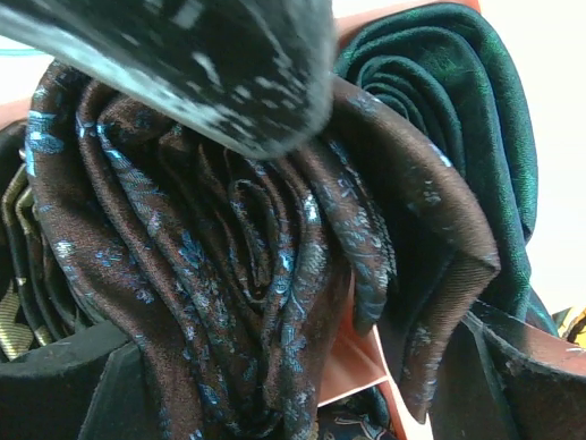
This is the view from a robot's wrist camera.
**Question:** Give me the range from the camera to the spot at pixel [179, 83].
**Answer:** It's roughly 4.7 cm from the lens.

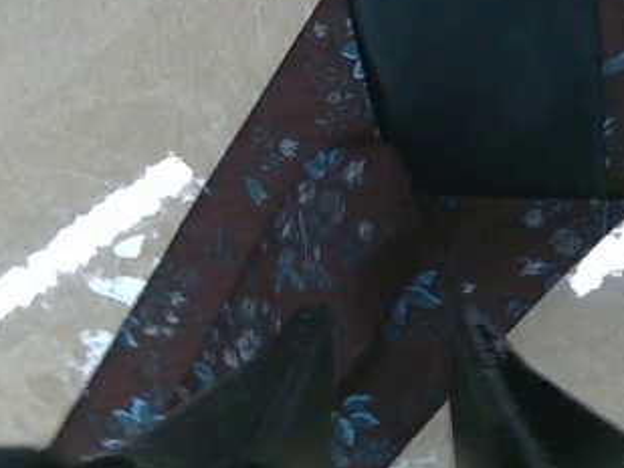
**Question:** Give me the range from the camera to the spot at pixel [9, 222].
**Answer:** It's roughly 20.2 cm from the lens.

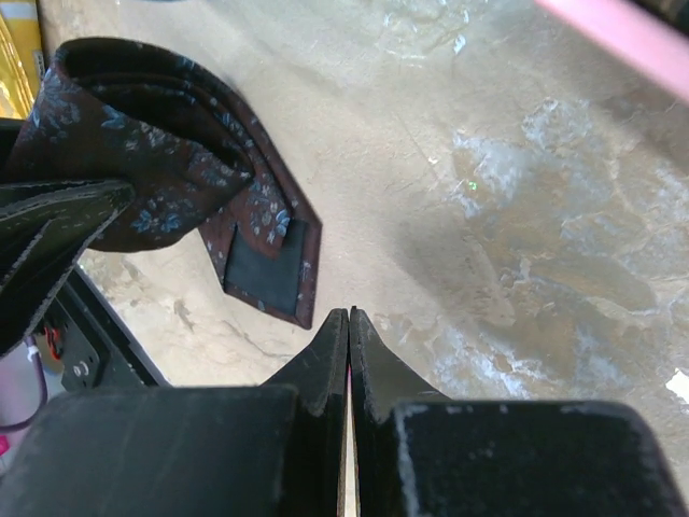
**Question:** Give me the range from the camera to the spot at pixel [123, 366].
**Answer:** It's roughly 34.6 cm from the lens.

